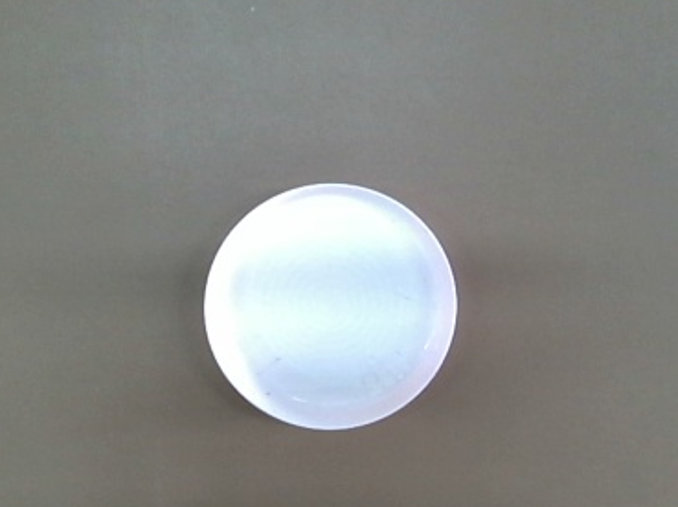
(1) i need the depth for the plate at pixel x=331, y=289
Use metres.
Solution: 0.535m
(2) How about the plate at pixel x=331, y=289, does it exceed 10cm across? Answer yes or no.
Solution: yes
